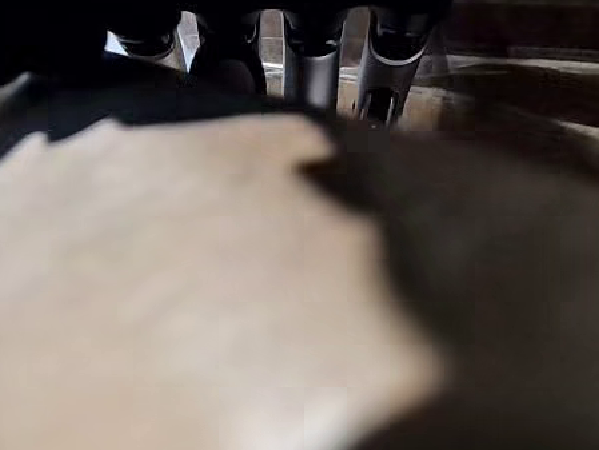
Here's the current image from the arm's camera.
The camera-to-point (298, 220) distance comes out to 0.062 metres.
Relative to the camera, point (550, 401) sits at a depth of 0.047 metres.
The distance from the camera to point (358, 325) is 0.054 metres.
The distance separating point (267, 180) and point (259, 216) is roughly 0.006 metres.
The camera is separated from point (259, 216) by 0.063 metres.
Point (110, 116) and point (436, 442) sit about 0.068 metres from each other.
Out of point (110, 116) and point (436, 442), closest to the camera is point (436, 442).
